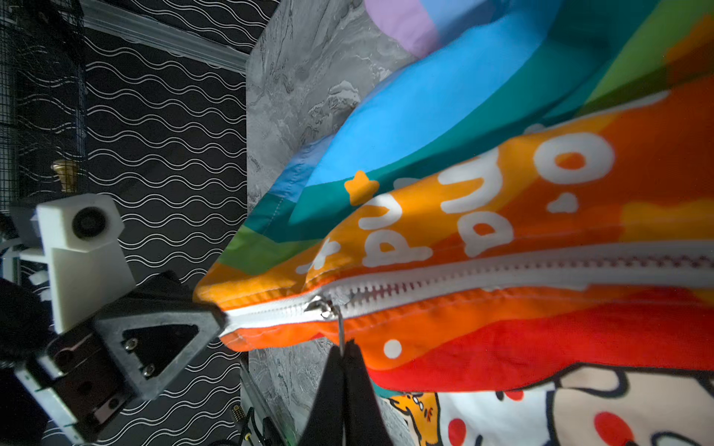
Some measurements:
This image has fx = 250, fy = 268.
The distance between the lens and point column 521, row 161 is 9.1 centimetres.
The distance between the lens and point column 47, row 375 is 14.2 centimetres.
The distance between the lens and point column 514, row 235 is 9.3 centimetres.
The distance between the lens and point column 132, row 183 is 52.9 centimetres.
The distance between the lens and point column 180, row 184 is 58.0 centimetres.
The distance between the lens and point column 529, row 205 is 9.1 centimetres.
